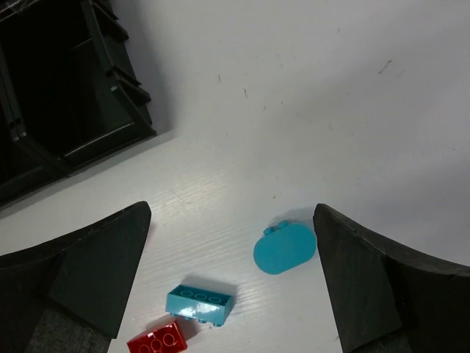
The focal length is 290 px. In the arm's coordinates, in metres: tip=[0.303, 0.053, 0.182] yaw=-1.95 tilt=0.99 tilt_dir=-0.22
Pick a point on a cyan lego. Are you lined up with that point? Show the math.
Cyan lego: at (188, 301)
Spot straight below the gripper: (274, 206)
Gap right in the picture ~ -0.085 m
Gap up in the picture ~ -0.100 m
Picture right, in the arm's axes = (cos(yaw), sin(yaw)) = (cos(-1.95), sin(-1.95)) = (-0.370, -0.929)
Picture up, in the arm's axes = (-sin(yaw), cos(yaw)) = (0.929, -0.370)
Move = gap right * picture right + gap up * picture up = -0.085 * (-0.370, -0.929) + (-0.100) * (0.929, -0.370) = (-0.061, 0.116) m
New position = tip + move = (0.303, 0.053) + (-0.061, 0.116) = (0.242, 0.169) m
Distance to move = sqrt((-0.061)**2 + 0.116**2) = 0.131 m
Lined up (within 0.02 m)? 0.131 >= 0.02, so no
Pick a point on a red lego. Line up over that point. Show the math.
Red lego: at (165, 338)
Spot straight below the gripper: (274, 206)
Gap right in the picture ~ -0.116 m
Gap up in the picture ~ -0.144 m
Picture right, in the arm's axes = (cos(yaw), sin(yaw)) = (cos(-1.95), sin(-1.95)) = (-0.370, -0.929)
Picture up, in the arm's axes = (-sin(yaw), cos(yaw)) = (0.929, -0.370)
Move = gap right * picture right + gap up * picture up = -0.116 * (-0.370, -0.929) + (-0.144) * (0.929, -0.370) = (-0.091, 0.161) m
New position = tip + move = (0.303, 0.053) + (-0.091, 0.161) = (0.212, 0.214) m
Distance to move = sqrt((-0.091)**2 + 0.161**2) = 0.185 m
Already lined up (within 0.02 m)? 0.185 >= 0.02, so no
